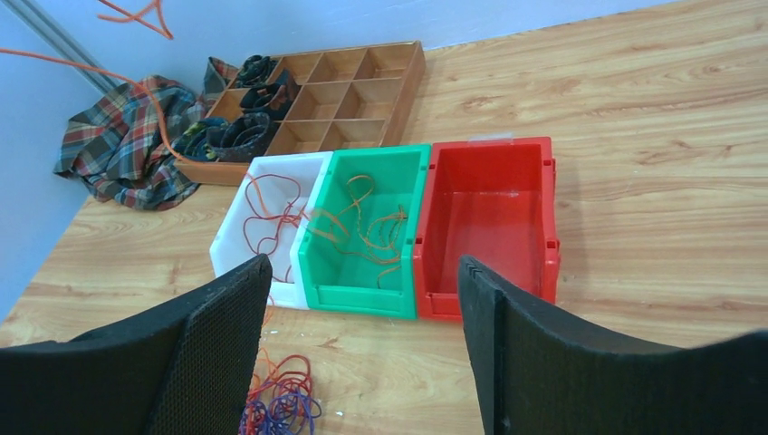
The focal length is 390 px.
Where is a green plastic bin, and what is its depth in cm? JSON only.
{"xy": [377, 294], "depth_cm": 38.3}
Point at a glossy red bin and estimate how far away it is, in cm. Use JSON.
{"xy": [486, 217], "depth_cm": 44.0}
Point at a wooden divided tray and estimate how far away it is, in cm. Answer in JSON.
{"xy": [350, 109], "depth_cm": 59.5}
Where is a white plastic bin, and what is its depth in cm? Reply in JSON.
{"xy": [300, 167], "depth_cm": 49.4}
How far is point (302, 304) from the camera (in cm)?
41.8
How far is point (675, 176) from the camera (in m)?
0.40
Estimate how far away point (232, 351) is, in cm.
11.0
